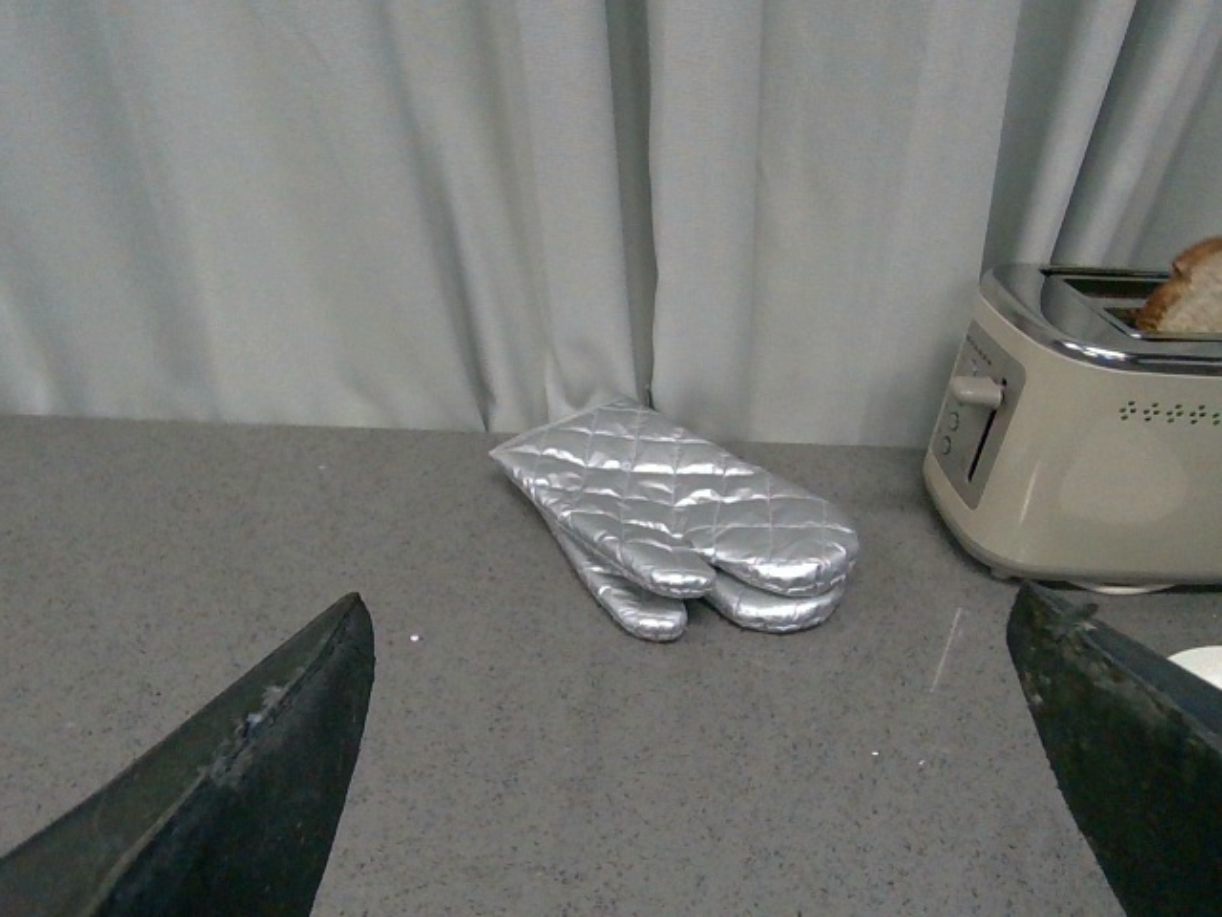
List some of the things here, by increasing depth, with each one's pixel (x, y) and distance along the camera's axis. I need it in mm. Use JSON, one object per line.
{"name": "bread slice", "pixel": [1190, 300], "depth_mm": 463}
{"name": "cream toaster", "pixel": [1072, 442], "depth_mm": 464}
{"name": "silver oven mitt", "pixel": [667, 511], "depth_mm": 548}
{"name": "white curtain", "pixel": [747, 218], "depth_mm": 578}

